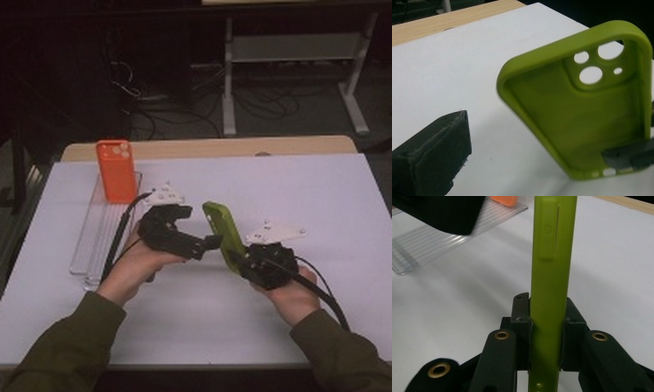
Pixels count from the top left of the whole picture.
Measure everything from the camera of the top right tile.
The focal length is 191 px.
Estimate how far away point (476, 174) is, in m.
0.186
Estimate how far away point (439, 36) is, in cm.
32.3
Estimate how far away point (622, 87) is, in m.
0.102
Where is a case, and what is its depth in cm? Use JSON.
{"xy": [579, 108], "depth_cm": 11.0}
